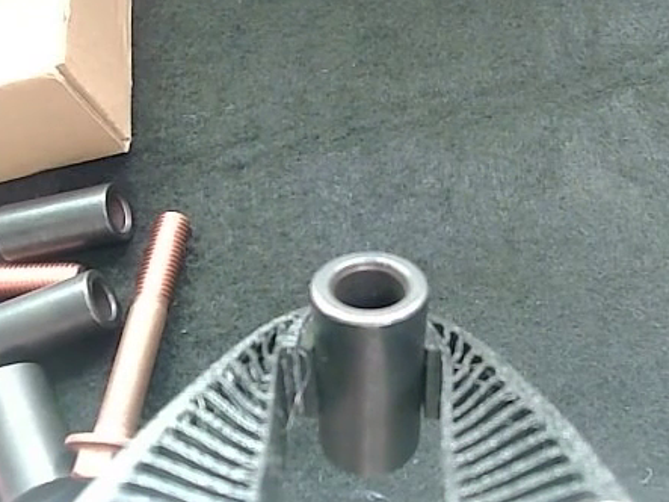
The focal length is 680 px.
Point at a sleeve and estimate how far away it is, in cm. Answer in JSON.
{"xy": [364, 383], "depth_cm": 11.3}
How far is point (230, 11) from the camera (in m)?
0.253
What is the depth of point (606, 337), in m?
0.179
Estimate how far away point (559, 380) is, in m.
0.176
